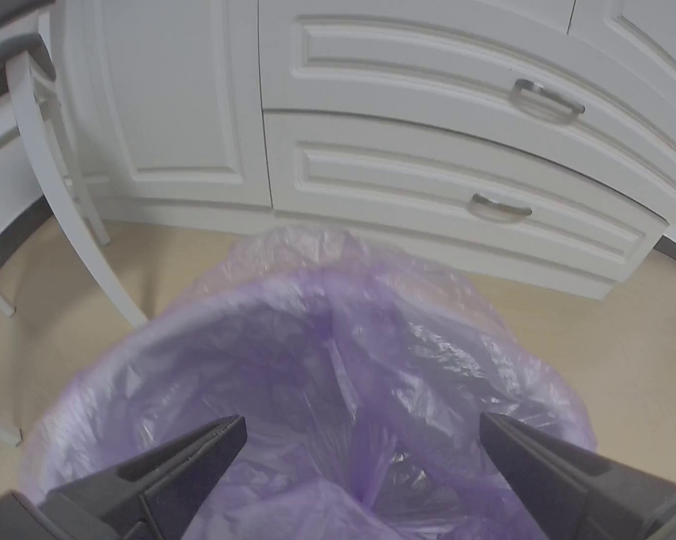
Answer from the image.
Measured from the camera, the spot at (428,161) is 36.1 cm away.
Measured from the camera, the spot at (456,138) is 32.5 cm away.
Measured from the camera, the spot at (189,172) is 45.8 cm away.
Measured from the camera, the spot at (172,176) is 46.9 cm away.
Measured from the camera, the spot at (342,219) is 47.1 cm away.
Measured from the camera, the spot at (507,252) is 43.5 cm away.
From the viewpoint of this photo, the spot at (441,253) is 47.7 cm away.
